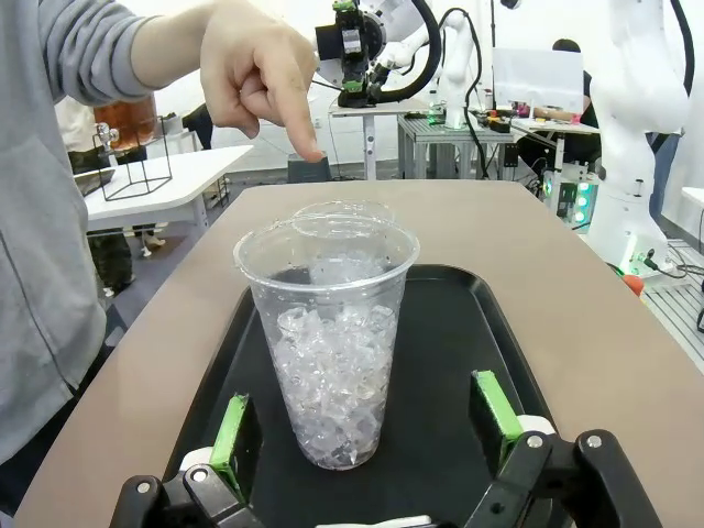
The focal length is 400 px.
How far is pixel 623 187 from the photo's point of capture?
1.949ft

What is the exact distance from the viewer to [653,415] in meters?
0.25

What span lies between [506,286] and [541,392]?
0.602 feet

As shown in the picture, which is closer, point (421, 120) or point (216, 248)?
point (216, 248)

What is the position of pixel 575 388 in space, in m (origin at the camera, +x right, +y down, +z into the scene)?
(0.188, 0.100, 0.290)

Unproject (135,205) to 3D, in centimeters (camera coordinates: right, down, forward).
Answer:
(-47.2, -14.3, 76.9)

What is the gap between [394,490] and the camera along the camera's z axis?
0.750 feet

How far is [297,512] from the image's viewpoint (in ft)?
0.71

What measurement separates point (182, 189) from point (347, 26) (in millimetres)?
568

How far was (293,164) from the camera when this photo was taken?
92.25 inches

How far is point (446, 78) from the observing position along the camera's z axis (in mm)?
2141

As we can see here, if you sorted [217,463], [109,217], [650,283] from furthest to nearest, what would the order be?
[109,217] > [650,283] > [217,463]

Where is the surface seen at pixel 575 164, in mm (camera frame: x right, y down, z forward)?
(1501, -716, 2329)

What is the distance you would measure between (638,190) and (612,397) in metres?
0.49

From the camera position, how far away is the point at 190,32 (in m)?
0.27

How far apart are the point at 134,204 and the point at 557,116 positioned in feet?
7.89

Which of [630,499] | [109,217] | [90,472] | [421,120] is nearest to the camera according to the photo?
[630,499]

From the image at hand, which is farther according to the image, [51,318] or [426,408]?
[51,318]

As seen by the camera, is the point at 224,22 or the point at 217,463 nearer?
the point at 217,463

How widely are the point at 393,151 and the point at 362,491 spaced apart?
368.6 centimetres

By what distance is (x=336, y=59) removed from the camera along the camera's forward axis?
1.628 feet

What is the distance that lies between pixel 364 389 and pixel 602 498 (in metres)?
0.15

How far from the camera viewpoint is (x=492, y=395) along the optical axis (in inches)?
4.66
